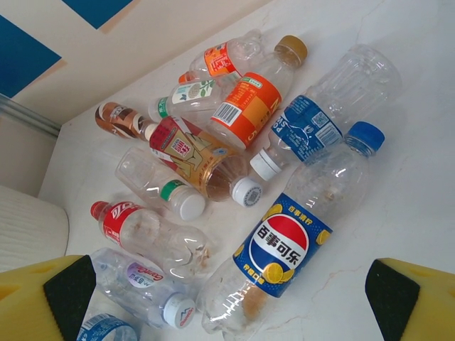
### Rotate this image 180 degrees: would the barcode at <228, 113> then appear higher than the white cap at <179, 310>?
no

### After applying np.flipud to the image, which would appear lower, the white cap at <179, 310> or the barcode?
the barcode

